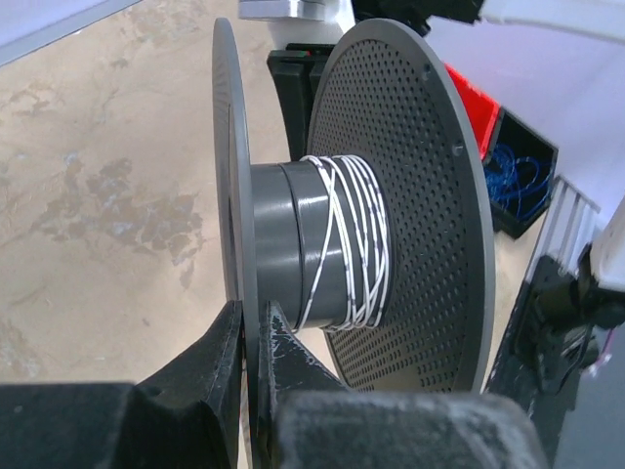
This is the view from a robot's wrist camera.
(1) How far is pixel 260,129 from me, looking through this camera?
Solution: Approximately 57.7 centimeters.
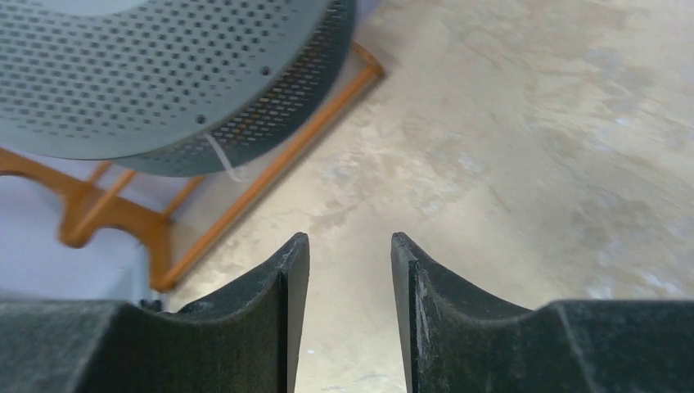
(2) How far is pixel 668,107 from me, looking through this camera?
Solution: Approximately 27.1 centimeters.
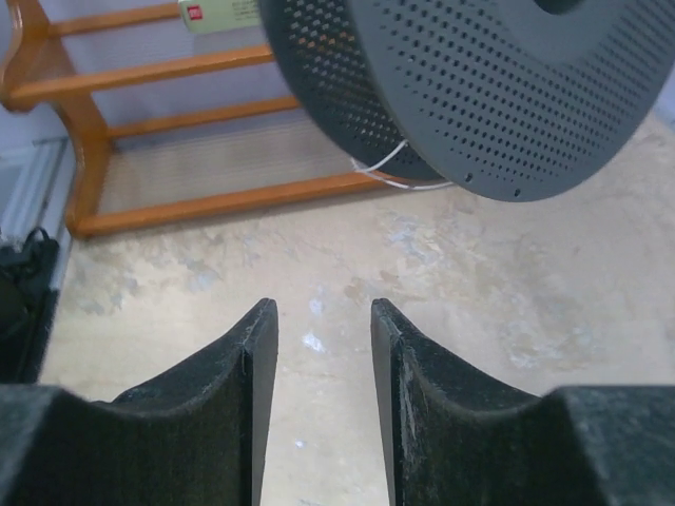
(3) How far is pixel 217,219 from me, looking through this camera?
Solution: Approximately 50.7 centimeters.
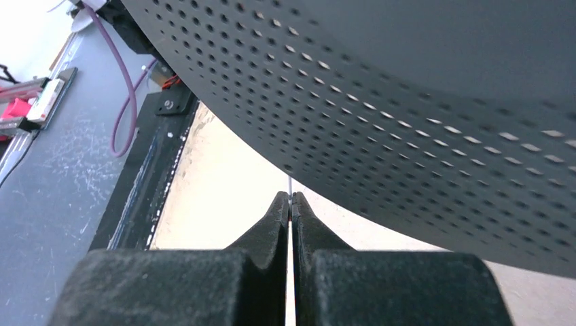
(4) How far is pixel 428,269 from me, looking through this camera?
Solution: Approximately 3.3 centimeters.
